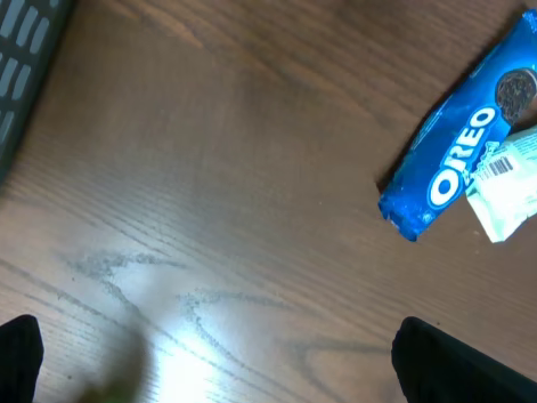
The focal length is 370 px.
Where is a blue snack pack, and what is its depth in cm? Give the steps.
Pixel: (464, 130)
Opposite edges: (444, 102), (497, 147)
Size in pixels = sqrt((497 - 444)^2 + (147 - 102)^2) = 70 px
Physical size: about 5.4 cm
Distance = focal length * physical size / size in pixels = 370 * 5.4 / 70 = 28.5 cm
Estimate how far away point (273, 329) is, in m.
0.35
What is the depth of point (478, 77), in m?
0.30
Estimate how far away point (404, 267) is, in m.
0.34
